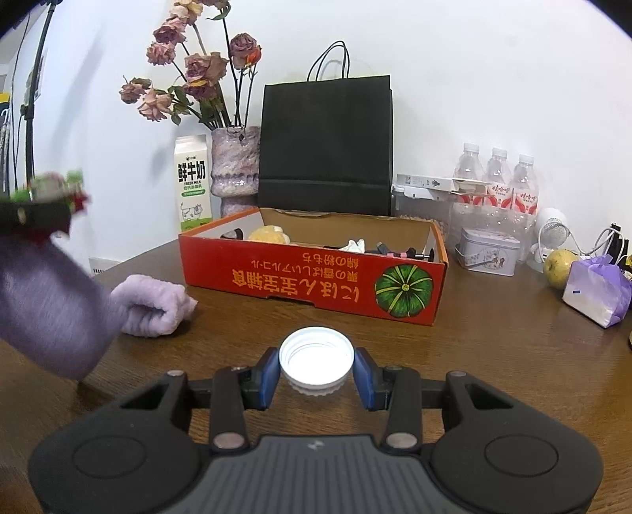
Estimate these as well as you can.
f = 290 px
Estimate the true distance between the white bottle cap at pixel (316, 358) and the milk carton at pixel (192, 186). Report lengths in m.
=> 0.546 m
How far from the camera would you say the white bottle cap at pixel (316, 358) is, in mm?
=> 139 mm
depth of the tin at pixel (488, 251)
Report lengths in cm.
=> 43.5 cm
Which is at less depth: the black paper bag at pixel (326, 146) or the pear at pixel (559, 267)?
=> the pear
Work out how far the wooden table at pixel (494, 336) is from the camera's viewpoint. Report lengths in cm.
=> 27.4 cm
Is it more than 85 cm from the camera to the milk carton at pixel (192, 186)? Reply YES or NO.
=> NO
